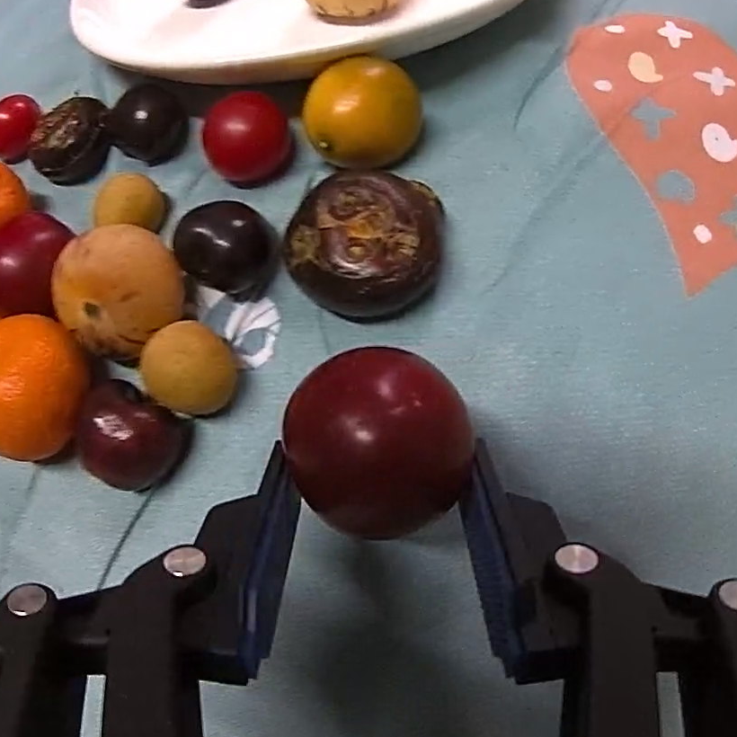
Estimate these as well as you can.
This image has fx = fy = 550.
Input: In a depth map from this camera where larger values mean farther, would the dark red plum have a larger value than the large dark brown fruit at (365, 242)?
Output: no
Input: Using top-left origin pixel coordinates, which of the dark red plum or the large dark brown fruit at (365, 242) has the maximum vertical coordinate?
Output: the dark red plum
